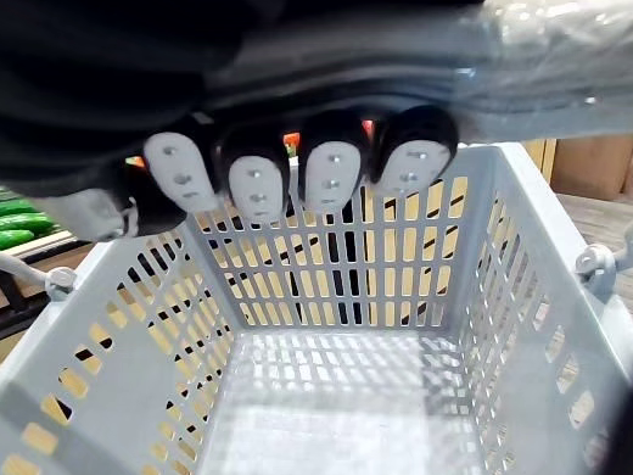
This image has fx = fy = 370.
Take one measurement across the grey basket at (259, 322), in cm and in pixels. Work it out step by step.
Real span ≈ 23.6 cm
Opposite edges: (37, 322), (631, 322)
Apparent span = 631 − 37 = 594 px
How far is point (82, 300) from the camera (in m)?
0.203
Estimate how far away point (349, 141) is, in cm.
7.4
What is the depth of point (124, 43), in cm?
5.4
